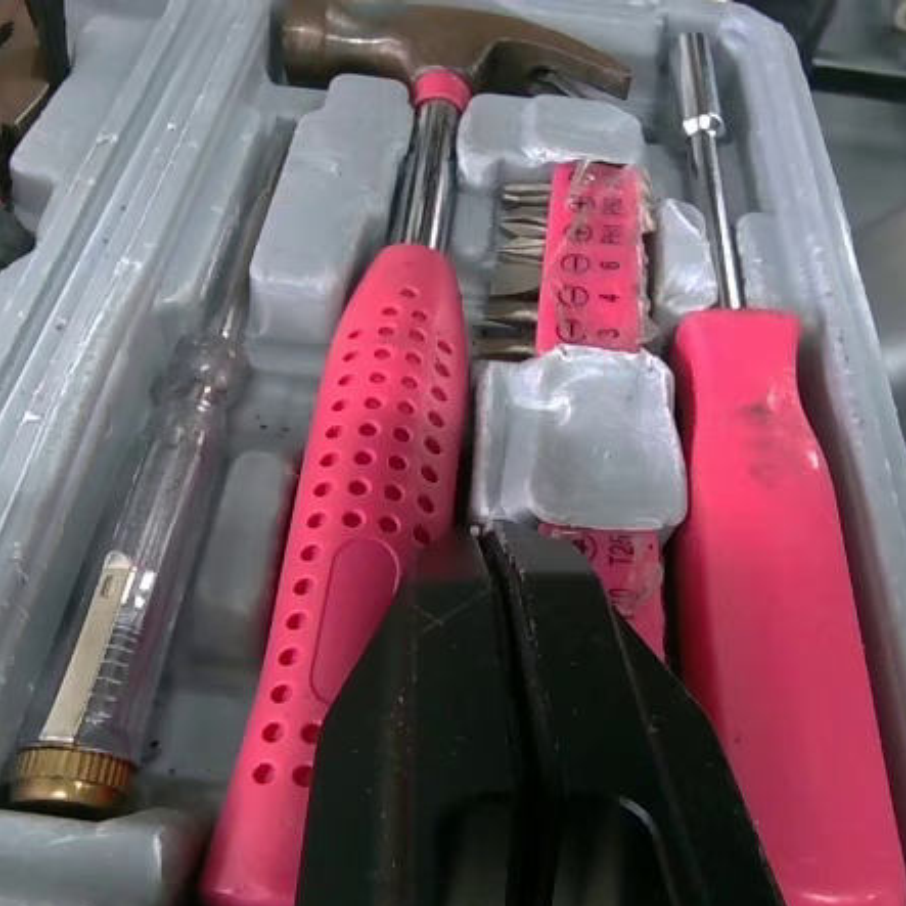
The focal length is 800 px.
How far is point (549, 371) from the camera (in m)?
0.115
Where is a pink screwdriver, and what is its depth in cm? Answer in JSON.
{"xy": [776, 614], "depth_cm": 9.5}
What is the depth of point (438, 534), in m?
0.101
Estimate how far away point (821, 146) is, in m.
0.152
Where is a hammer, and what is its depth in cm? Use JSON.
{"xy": [389, 410], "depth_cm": 10.7}
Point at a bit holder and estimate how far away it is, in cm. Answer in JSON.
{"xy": [579, 246], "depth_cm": 13.0}
